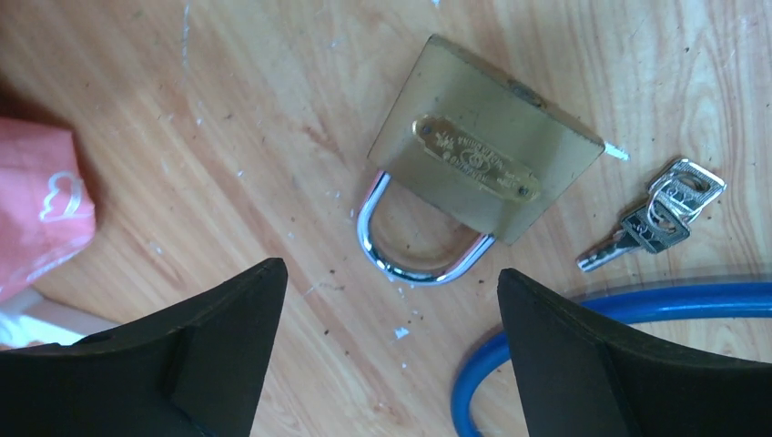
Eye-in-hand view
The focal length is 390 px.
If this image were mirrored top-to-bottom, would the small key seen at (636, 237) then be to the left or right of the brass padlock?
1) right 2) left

1

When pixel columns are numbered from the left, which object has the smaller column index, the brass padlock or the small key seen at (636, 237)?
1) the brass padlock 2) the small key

1

